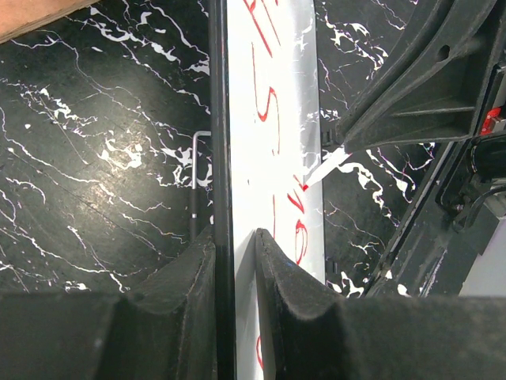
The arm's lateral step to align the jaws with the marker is 0.073 m to the right.
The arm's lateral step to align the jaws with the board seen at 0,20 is 0.216 m to the left.
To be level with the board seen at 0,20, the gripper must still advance 0.233 m.
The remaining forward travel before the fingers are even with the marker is 0.099 m.
